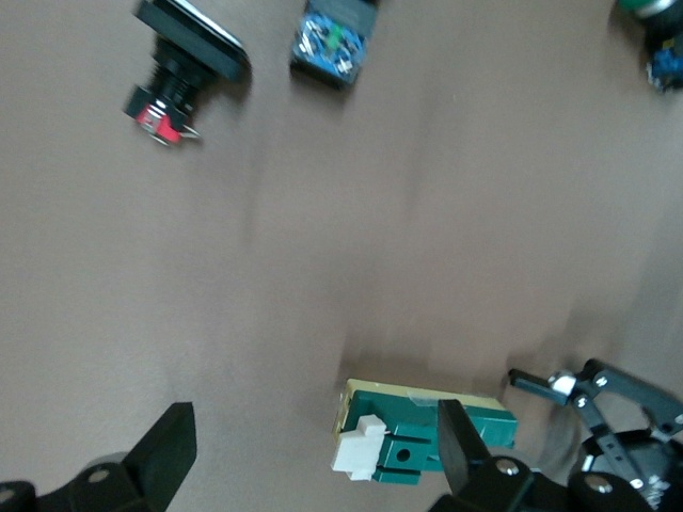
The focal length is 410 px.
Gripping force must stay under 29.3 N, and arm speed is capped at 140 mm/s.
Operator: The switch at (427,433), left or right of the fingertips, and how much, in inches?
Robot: right 2.4 in
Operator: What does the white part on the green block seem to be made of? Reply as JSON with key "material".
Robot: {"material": "plastic"}
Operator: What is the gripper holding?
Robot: Nothing, its jaws are open
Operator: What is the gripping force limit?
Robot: 29.3 N
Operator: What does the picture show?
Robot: Black gripper parts reach in over a plain greyish-beige surface with several small component-like objects scattered on it.
